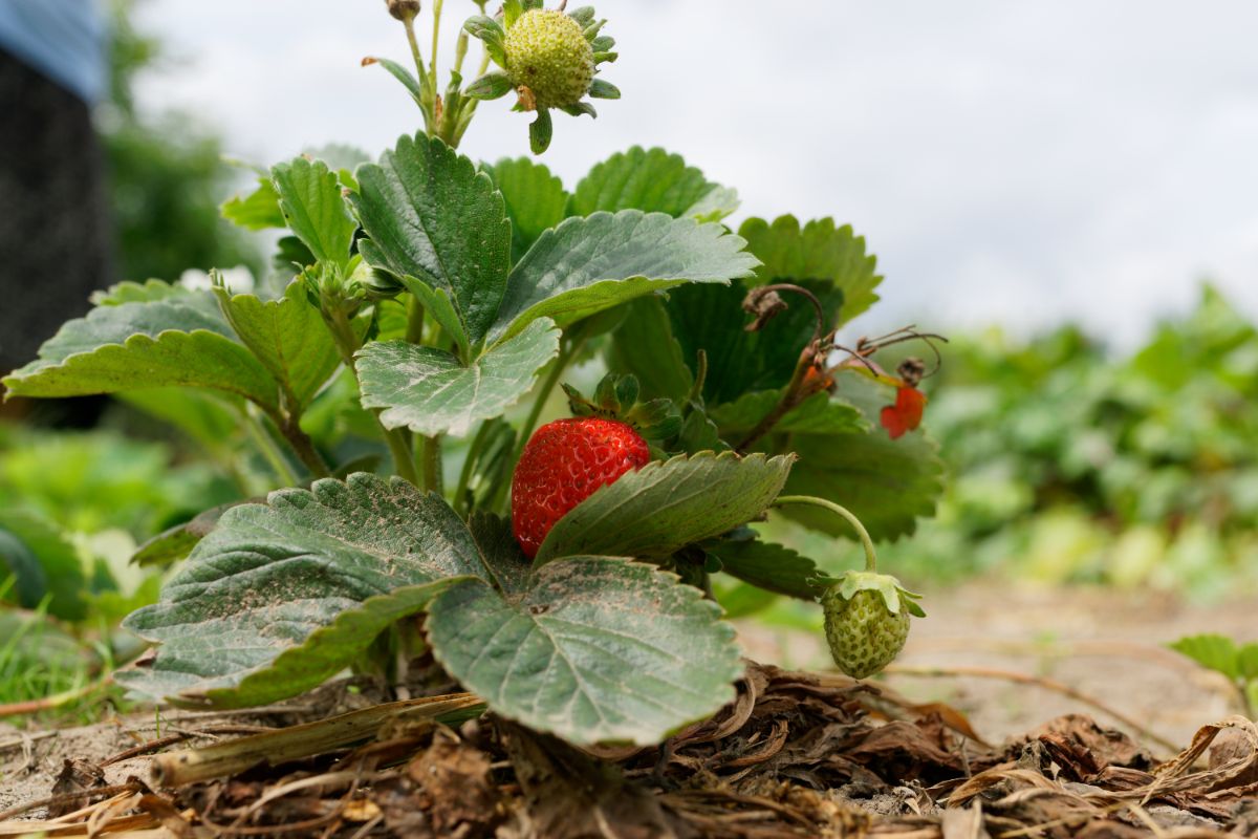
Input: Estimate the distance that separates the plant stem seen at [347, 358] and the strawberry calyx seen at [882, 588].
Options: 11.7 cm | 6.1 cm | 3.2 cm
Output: 11.7 cm
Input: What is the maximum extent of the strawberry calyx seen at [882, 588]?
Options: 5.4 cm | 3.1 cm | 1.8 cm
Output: 1.8 cm
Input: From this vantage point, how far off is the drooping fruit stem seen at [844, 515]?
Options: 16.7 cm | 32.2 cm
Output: 32.2 cm
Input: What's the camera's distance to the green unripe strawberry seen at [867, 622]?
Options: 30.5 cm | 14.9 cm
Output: 30.5 cm
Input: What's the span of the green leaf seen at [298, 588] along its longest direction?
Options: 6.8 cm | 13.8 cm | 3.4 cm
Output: 6.8 cm
